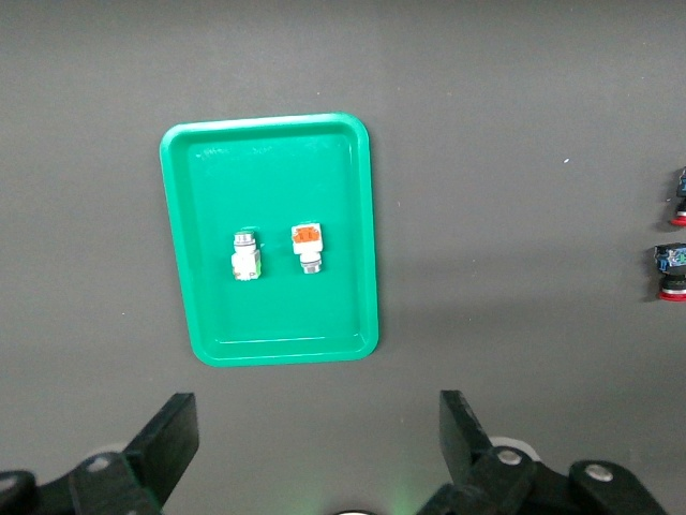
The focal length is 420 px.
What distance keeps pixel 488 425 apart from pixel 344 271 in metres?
0.332

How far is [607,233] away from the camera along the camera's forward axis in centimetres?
56.8

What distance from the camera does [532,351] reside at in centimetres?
61.1

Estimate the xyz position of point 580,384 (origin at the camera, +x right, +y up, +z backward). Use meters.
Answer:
(0.354, -0.185, -0.624)

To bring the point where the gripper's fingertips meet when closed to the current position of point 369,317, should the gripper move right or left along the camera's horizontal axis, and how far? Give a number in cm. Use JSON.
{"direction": "right", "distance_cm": 4.2}

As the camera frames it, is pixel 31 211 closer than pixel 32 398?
Yes

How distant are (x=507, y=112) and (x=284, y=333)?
1.400 ft

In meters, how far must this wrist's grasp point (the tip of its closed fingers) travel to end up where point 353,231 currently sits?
0.418

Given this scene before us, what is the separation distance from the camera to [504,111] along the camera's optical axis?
532 millimetres

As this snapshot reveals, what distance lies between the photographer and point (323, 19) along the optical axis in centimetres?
50.9

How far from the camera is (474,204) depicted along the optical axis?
561mm

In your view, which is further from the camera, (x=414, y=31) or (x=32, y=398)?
(x=32, y=398)

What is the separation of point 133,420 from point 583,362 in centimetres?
69.5

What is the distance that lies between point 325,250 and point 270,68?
0.244 meters

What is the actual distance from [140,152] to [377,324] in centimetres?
39.3

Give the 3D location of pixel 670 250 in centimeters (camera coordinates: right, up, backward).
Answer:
(43.5, 1.5, -55.2)

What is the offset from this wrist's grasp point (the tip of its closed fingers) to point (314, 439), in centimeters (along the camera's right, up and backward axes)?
(-3.9, -21.6, -48.6)

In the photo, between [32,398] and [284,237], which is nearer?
[284,237]

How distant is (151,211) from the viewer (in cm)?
56.7

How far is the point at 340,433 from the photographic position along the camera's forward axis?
2.125 feet

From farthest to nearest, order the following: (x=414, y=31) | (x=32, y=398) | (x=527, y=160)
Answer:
(x=32, y=398), (x=527, y=160), (x=414, y=31)

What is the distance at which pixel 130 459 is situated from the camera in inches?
4.47

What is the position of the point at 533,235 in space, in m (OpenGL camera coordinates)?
(0.258, 0.037, -0.570)

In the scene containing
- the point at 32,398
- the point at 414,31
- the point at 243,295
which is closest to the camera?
the point at 414,31

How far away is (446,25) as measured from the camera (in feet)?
1.668

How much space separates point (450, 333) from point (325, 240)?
0.744 ft

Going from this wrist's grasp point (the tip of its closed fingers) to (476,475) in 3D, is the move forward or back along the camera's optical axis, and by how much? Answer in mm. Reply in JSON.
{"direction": "back", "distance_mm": 65}
